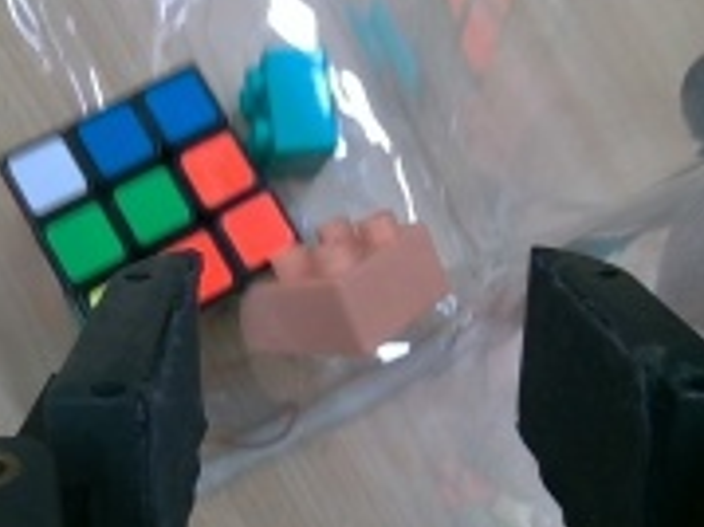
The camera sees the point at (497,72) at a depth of 30.1 centimeters.
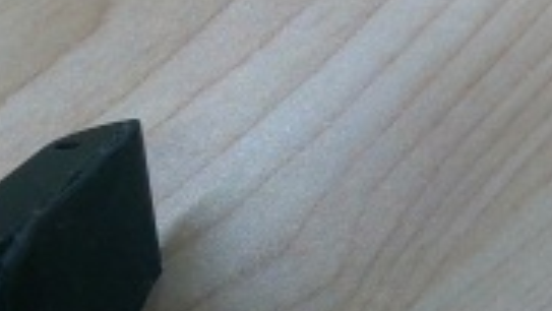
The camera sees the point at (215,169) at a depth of 10.8 centimeters.
